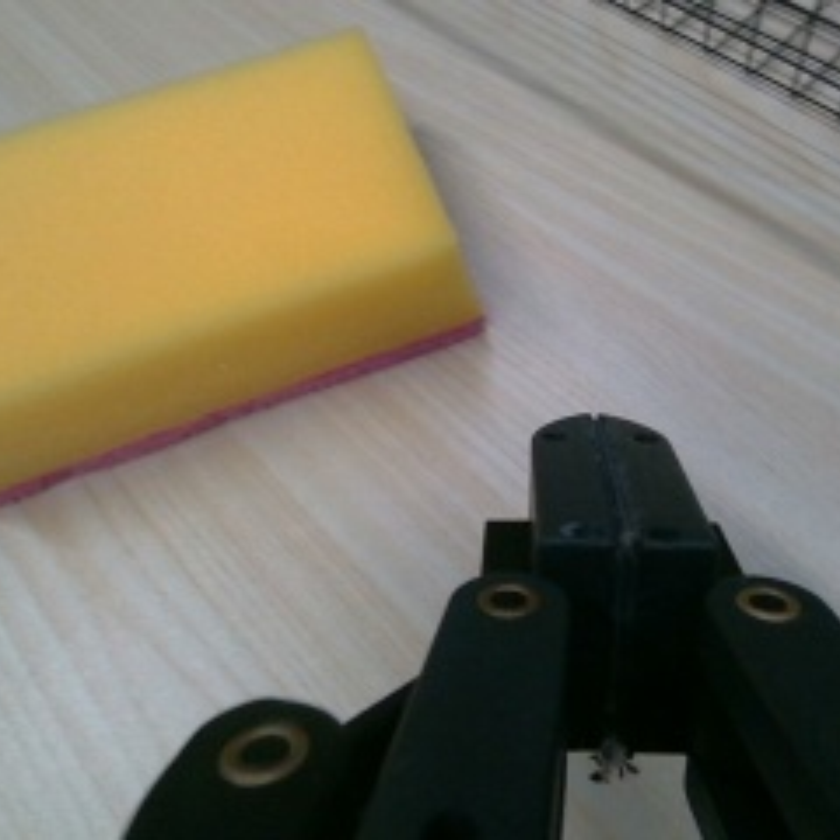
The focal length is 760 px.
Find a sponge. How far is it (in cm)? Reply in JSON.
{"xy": [148, 264], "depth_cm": 13.9}
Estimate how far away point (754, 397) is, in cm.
14.9
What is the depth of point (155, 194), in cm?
14.6
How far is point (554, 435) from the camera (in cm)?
10.2
